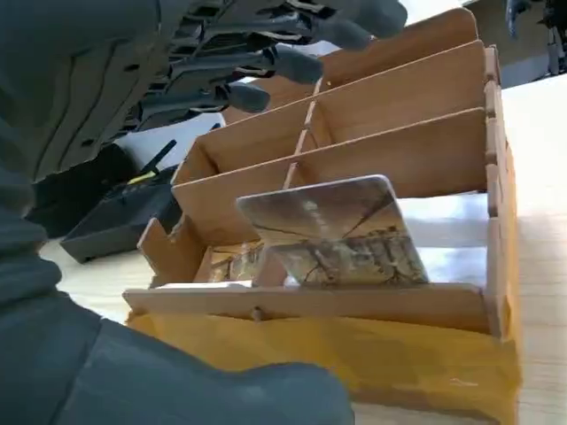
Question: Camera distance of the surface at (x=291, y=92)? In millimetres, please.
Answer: 276 mm

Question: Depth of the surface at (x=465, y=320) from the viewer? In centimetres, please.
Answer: 12.7 cm

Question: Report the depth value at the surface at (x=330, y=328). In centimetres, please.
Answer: 15.9 cm

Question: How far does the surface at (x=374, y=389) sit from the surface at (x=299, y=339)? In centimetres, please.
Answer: 4.1 cm

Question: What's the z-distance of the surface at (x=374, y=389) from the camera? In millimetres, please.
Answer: 170 mm

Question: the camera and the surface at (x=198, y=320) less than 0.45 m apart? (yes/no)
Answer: yes

